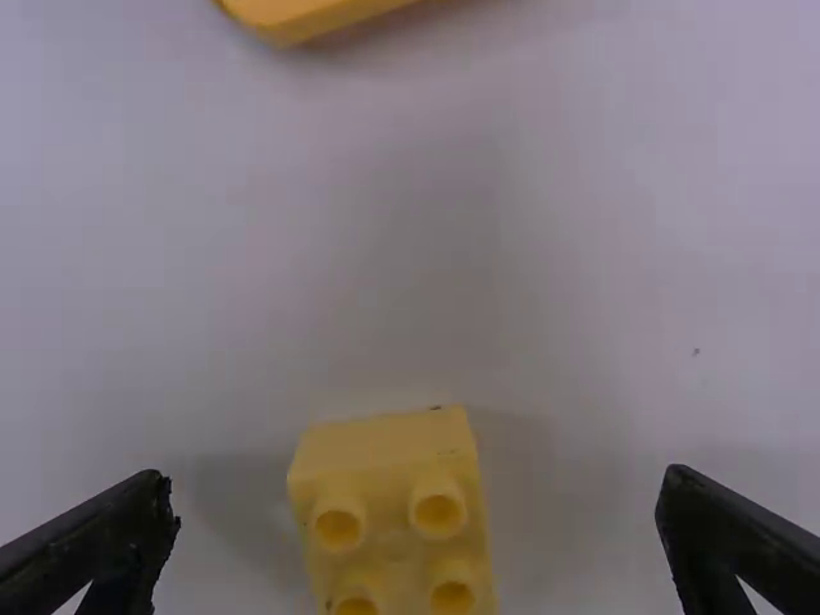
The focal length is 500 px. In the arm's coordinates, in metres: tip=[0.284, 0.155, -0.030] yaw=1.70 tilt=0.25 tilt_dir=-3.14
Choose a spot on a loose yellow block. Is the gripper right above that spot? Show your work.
Loose yellow block: at (383, 449)
Spot straight below the gripper: (415, 497)
Error right in the image ≈ -0.005 m
Error up in the image ≈ 0.014 m
Image right, in the arm's axes = (cos(yaw), sin(yaw)) = (cos(1.70), sin(1.70)) = (-0.129, 0.992)
Image up, in the arm's axes = (-sin(yaw), cos(yaw)) = (-0.992, -0.129)
Move = error right · image right + error up · image up = -0.005 · (-0.129, 0.992) + 0.014 · (-0.992, -0.129) = (-0.013, -0.007) m
Goal = tip + move = (0.284, 0.155) + (-0.013, -0.007) = (0.271, 0.148) m
Distance to move = √((-0.013)² + (-0.007)²) = 0.015 m
Lined up (within 0.02 m)? 0.015 < 0.02, so yes
